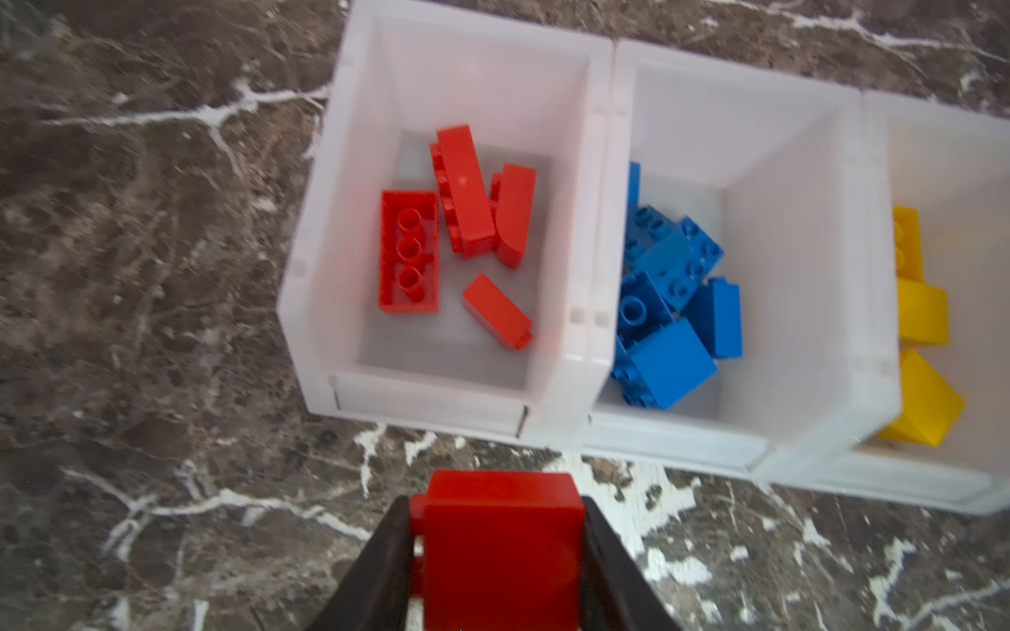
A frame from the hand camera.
- If you faced the camera, which of your ears, right or left, would be nearer to the yellow brick seen at column 913, row 294?
- Left.
- Would it be a mistake to describe the blue brick seen at column 713, row 307 as being to the left of the yellow brick seen at column 913, row 294 in this photo?
- No.
